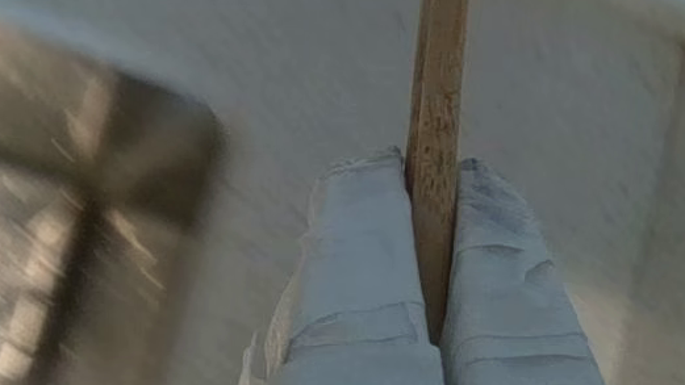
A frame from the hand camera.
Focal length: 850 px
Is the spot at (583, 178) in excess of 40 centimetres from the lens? No
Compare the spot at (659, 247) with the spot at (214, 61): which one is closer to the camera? The spot at (214, 61)
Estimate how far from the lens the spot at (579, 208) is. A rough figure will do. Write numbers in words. Thirty-three centimetres
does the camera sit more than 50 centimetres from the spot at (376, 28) No
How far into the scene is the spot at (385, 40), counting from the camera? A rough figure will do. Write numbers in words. Thirty-one centimetres
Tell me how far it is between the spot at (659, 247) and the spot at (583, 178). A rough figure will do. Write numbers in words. Four centimetres
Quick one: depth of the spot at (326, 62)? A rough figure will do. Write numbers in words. Thirty centimetres
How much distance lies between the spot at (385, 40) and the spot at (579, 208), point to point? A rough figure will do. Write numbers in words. Ten centimetres
